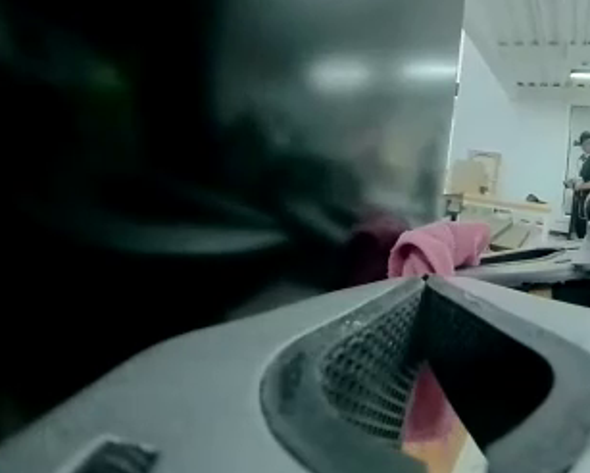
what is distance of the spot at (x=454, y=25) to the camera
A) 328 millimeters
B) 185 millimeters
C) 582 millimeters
B

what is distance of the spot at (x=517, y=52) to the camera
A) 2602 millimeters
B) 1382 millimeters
A

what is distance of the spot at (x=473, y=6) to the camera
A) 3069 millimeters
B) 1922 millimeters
B

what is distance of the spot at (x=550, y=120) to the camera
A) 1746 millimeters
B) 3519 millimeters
B

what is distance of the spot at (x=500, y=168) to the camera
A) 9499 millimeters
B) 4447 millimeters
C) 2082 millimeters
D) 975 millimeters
B

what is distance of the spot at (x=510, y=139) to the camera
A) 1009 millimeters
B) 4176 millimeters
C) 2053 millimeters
B

